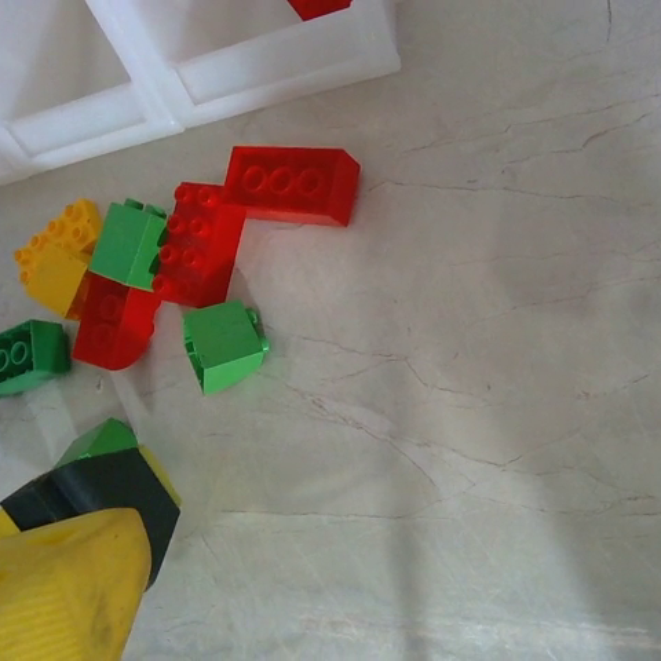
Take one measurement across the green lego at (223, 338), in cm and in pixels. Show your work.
Actual size ≈ 3.9 cm
Edge pixels: (211, 305), (240, 380)
Apparent size = sqrt((240 - 211)^2 + (380 - 305)^2) = 80 px
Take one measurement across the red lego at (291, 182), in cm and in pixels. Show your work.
Actual size ≈ 3.4 cm
Edge pixels: (289, 221), (294, 148)
Apparent size = sqrt((294 - 289)^2 + (221 - 148)^2) = 73 px
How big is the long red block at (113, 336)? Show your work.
Actual size ≈ 4.4 cm
Edge pixels: (107, 367), (125, 285)
Apparent size = sqrt((125 - 107)^2 + (367 - 285)^2) = 84 px
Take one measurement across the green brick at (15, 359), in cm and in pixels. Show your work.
Actual size ≈ 3.6 cm
Edge pixels: (4, 333), (28, 389)
Apparent size = sqrt((28 - 4)^2 + (389 - 333)^2) = 61 px
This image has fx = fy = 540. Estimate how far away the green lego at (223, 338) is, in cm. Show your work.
Distance from the camera = focal length * actual size / apparent size = 540 * 3.9 / 80 = 26.3 cm
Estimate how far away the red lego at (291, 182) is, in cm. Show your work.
Distance from the camera = focal length * actual size / apparent size = 540 * 3.4 / 73 = 25.2 cm
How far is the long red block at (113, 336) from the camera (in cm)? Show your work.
Distance from the camera = focal length * actual size / apparent size = 540 * 4.4 / 84 = 28.3 cm
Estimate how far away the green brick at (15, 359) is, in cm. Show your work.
Distance from the camera = focal length * actual size / apparent size = 540 * 3.6 / 61 = 31.9 cm
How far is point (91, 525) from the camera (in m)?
0.082
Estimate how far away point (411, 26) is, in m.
0.266
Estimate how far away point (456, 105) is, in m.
0.251
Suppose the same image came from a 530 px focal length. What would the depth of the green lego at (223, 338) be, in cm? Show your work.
Distance from the camera = focal length * actual size / apparent size = 530 * 3.9 / 80 = 25.8 cm
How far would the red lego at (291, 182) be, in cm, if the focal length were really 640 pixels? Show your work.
Distance from the camera = focal length * actual size / apparent size = 640 * 3.4 / 73 = 29.8 cm
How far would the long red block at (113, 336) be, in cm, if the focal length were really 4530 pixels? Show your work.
Distance from the camera = focal length * actual size / apparent size = 4530 * 4.4 / 84 = 237.3 cm
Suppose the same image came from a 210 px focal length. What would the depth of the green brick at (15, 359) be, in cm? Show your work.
Distance from the camera = focal length * actual size / apparent size = 210 * 3.6 / 61 = 12.4 cm
